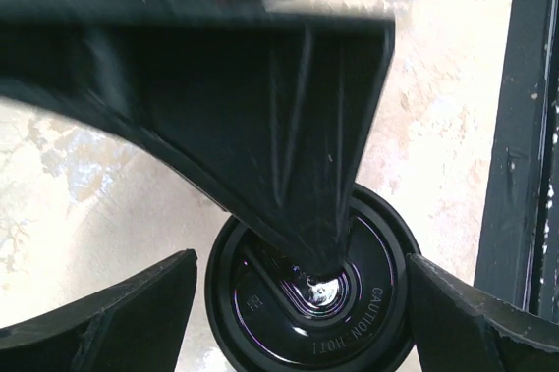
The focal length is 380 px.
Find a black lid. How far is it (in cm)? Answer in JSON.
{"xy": [364, 325], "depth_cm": 13.5}
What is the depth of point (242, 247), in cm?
14.2
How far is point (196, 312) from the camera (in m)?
0.237
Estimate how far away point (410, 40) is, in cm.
29.1
